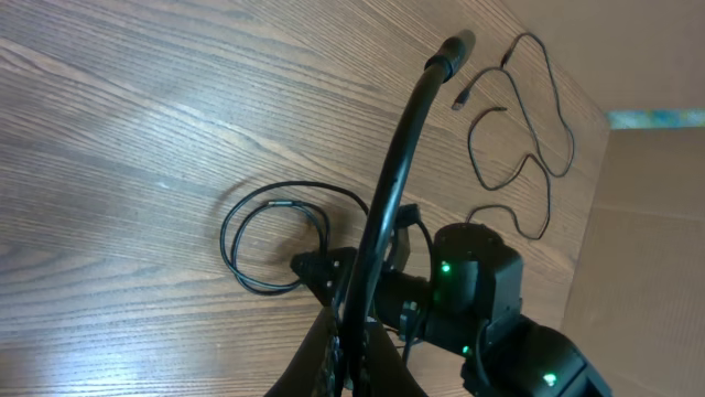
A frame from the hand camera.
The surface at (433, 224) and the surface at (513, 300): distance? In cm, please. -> Best guess: 30.2 centimetres.
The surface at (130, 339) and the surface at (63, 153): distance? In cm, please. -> Best guess: 19.0 centimetres.
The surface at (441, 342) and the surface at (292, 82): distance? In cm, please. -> Best guess: 32.4 centimetres.
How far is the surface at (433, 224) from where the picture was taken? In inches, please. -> Its depth is about 23.4 inches.
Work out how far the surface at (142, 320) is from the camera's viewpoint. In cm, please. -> The surface at (142, 320) sits about 36.4 centimetres away.
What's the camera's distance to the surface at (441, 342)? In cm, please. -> Roughly 32.7 centimetres from the viewpoint.
